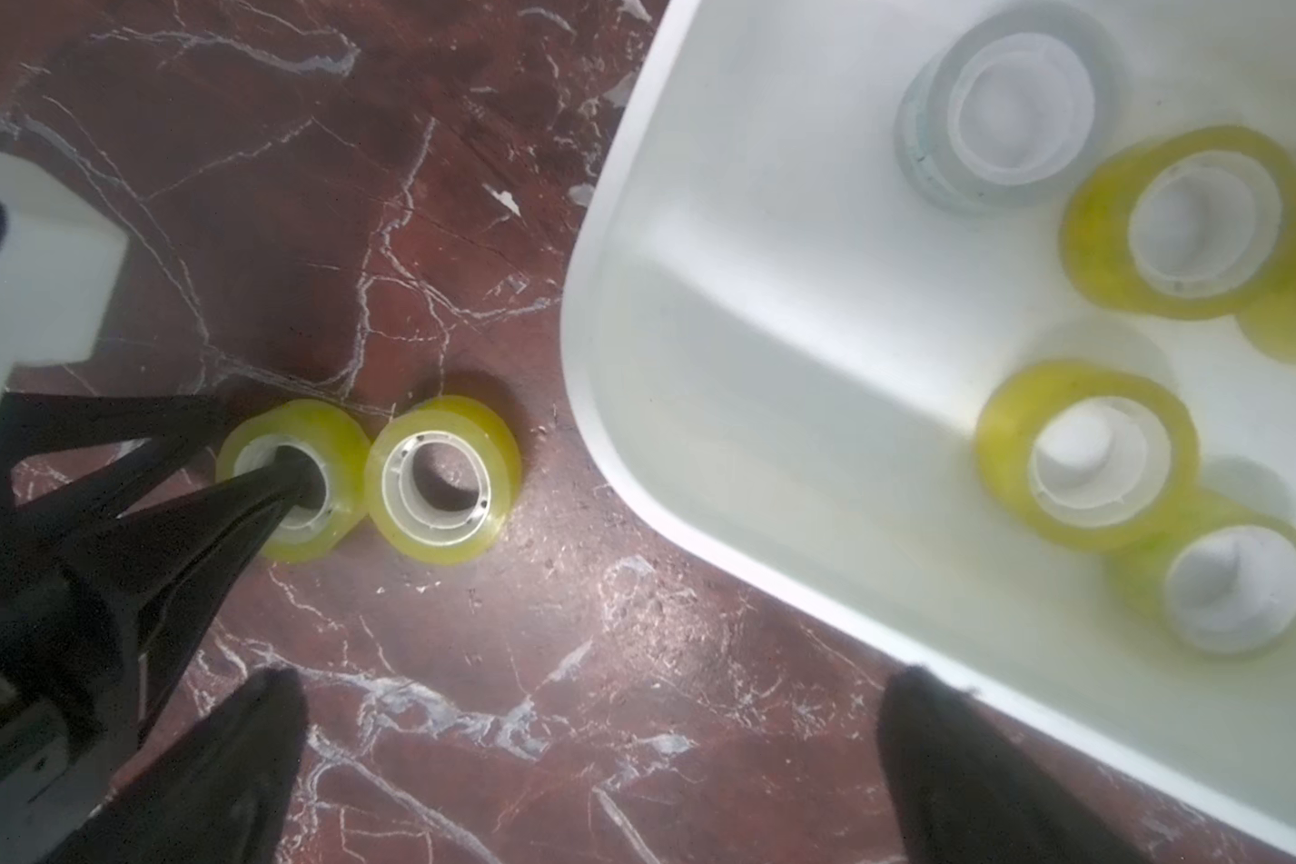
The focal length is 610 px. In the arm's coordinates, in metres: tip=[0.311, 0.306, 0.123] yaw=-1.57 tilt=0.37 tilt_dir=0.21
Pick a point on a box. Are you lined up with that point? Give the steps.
Box: pixel (767, 397)
Spot straight below the gripper: (618, 475)
Gap right in the picture: about 0.046 m
Gap up in the picture: about 0.028 m
Picture right, in the arm's axes = (cos(yaw), sin(yaw)) = (cos(-1.57), sin(-1.57)) = (0.001, -1.000)
Picture up, in the arm's axes = (-sin(yaw), cos(yaw)) = (1.000, 0.001)
Move = gap right * picture right + gap up * picture up = 0.046 * (0.001, -1.000) + 0.028 * (1.000, 0.001) = (0.028, -0.046) m
New position = tip + move = (0.311, 0.306) + (0.028, -0.046) = (0.339, 0.260) m
Distance to move = sqrt(0.028^2 + (-0.046)^2) = 0.054 m
Lined up (within 0.02 m)? 0.054 >= 0.02, so no
